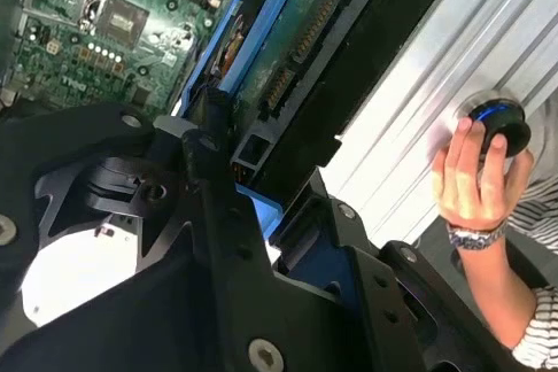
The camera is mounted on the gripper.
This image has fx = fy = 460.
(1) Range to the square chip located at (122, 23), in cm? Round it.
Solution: The depth is 45 cm.
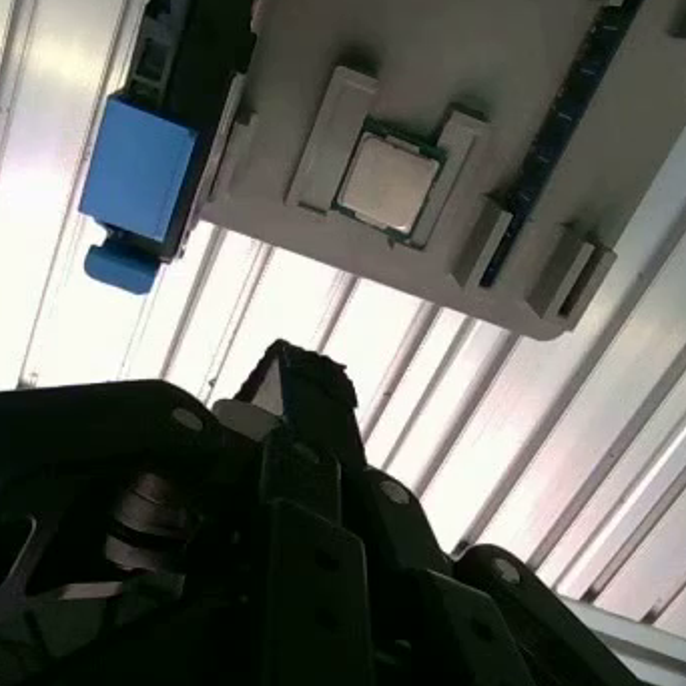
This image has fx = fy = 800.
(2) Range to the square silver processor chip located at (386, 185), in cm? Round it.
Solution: The depth is 31 cm.
